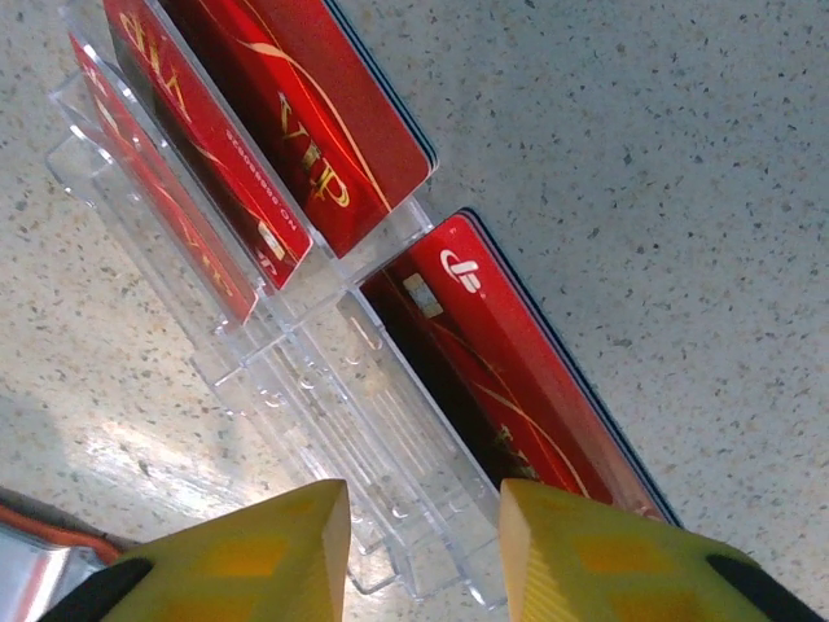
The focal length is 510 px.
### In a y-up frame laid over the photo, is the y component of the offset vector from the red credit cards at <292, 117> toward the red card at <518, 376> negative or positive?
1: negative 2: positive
1

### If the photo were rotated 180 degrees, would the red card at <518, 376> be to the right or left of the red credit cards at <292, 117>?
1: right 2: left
2

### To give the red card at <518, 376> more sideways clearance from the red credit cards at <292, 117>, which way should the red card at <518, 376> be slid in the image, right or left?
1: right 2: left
1

